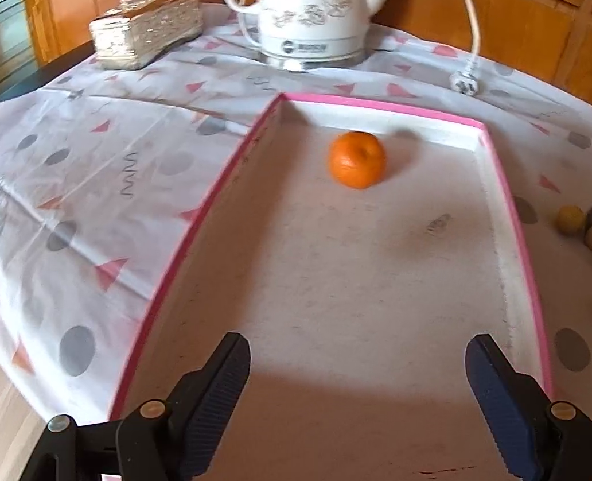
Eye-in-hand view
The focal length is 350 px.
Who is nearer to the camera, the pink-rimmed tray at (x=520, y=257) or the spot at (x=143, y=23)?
pink-rimmed tray at (x=520, y=257)

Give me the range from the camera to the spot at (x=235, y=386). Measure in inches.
3.9

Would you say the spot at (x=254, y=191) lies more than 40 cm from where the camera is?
No.

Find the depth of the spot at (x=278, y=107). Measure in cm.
29.7

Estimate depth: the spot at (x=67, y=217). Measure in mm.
244

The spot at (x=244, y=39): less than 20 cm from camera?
No.

